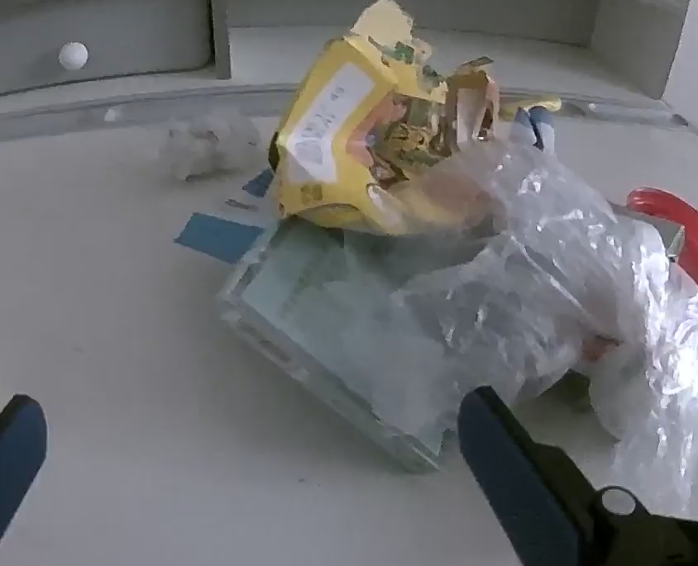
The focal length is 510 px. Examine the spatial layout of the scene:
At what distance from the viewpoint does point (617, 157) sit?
1.210 ft

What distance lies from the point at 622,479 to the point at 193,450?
181 mm

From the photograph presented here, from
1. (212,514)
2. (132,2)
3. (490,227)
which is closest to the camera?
(490,227)

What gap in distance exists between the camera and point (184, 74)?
38.9cm

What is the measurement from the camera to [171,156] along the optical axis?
0.305 m

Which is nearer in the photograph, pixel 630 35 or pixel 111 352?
pixel 111 352

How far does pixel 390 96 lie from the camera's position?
0.645 ft

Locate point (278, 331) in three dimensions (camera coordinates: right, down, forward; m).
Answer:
(-0.022, 0.016, 0.162)

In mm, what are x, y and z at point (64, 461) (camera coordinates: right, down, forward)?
(-107, 71, 165)

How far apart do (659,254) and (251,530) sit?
0.560ft

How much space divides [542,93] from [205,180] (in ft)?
1.069

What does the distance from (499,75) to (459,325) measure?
1.273ft

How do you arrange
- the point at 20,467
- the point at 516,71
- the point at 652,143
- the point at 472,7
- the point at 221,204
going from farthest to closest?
1. the point at 472,7
2. the point at 516,71
3. the point at 652,143
4. the point at 221,204
5. the point at 20,467

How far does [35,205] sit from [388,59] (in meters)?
0.221

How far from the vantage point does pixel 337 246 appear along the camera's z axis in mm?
184

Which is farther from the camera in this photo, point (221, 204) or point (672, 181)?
point (672, 181)

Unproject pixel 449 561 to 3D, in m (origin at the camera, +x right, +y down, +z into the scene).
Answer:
(0.040, 0.099, 0.161)

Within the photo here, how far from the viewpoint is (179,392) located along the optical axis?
195 millimetres

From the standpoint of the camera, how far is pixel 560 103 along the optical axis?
407 mm

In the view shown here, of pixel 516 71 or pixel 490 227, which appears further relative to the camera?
pixel 516 71

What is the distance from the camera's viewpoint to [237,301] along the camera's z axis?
158 millimetres

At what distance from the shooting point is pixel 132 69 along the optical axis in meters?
0.377

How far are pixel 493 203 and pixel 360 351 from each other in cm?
6.4
